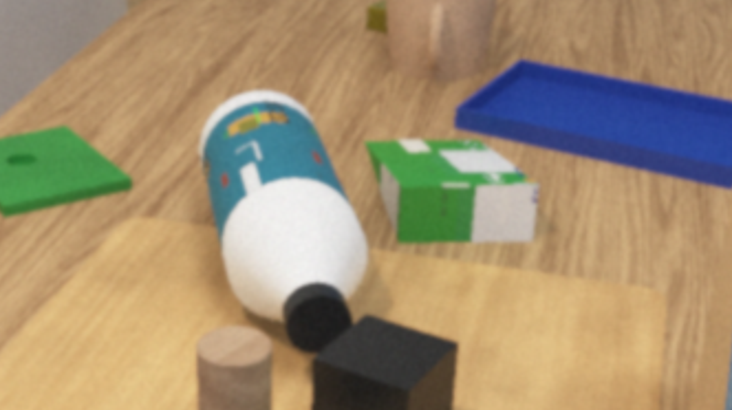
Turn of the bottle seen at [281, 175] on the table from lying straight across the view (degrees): 79
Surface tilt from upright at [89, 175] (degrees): 88
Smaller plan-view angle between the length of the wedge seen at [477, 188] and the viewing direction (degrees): 9
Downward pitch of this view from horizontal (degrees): 25
